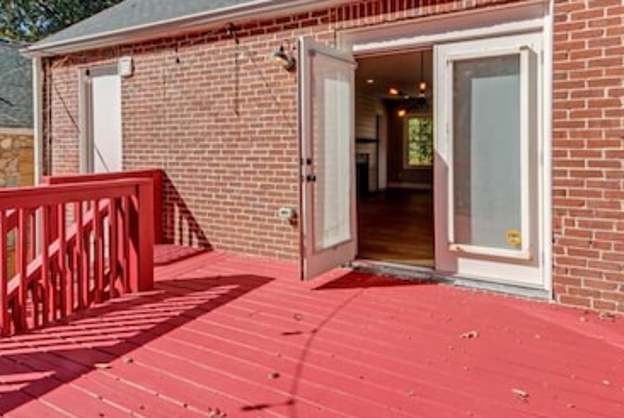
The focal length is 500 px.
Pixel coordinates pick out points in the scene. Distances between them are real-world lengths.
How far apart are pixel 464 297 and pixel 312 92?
2.06m

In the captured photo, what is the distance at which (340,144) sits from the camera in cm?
470

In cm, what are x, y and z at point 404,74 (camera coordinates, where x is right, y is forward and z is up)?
(183, 955, 267)

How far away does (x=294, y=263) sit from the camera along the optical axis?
5.16 meters

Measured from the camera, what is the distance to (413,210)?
905cm

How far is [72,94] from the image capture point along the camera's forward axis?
7150 mm

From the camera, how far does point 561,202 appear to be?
375 cm

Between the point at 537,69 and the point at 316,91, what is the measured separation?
1762 millimetres

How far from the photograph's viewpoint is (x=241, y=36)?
5332 mm

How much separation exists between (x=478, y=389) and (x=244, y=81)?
3942mm

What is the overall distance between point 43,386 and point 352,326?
1806 millimetres

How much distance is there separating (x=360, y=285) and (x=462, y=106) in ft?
5.85

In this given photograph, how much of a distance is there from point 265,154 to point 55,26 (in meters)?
16.8

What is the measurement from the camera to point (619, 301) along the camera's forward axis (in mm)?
3592

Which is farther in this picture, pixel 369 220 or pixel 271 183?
pixel 369 220

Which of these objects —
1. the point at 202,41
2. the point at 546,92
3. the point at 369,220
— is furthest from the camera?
the point at 369,220

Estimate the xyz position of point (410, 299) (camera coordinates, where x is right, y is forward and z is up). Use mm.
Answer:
(777, 4016, -696)

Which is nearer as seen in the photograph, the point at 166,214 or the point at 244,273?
the point at 244,273

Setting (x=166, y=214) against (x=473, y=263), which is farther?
(x=166, y=214)

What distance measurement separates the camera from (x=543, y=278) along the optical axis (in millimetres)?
3997

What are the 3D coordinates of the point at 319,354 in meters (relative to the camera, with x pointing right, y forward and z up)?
(0.05, 3.00, -0.83)

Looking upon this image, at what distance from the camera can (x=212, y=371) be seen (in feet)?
9.15

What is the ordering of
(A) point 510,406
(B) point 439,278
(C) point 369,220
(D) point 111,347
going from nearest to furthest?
(A) point 510,406, (D) point 111,347, (B) point 439,278, (C) point 369,220
